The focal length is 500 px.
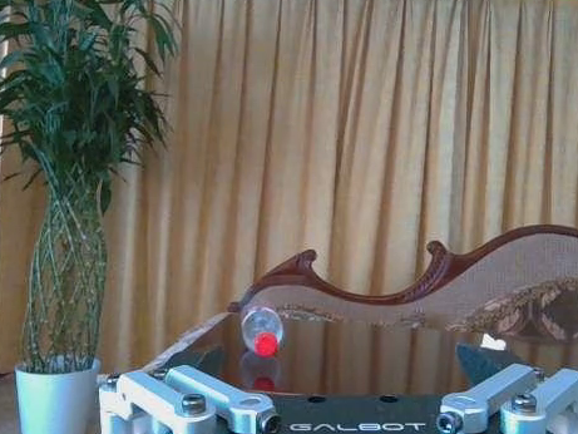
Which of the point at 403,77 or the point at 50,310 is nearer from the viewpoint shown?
the point at 50,310

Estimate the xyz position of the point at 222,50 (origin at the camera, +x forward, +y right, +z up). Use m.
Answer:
(2.778, -0.362, 0.913)

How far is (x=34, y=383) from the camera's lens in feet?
6.528

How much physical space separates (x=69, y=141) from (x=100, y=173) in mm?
192

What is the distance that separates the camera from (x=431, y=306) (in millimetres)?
2081

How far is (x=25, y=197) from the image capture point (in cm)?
283.6

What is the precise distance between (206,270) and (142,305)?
40.4cm

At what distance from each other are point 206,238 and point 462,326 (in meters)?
1.476

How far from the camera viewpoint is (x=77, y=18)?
7.471ft

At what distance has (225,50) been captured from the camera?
277.7cm

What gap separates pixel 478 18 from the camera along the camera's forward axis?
8.804 ft

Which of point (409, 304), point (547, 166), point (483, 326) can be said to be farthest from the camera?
point (547, 166)

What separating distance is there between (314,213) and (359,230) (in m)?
0.263

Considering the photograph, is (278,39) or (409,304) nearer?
(409,304)

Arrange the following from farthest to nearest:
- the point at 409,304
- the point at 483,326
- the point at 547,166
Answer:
the point at 547,166 → the point at 409,304 → the point at 483,326

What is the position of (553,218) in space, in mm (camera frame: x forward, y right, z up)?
(2528, 1400, -9)

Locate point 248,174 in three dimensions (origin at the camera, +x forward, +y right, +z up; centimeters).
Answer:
(275.3, -21.7, 23.0)

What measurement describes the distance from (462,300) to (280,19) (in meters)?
1.784

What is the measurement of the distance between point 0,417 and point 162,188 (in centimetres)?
135.5

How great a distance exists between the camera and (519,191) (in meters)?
2.650

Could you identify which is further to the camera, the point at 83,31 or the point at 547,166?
the point at 547,166

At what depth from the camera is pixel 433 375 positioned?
26.54 inches

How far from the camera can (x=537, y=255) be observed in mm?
2056
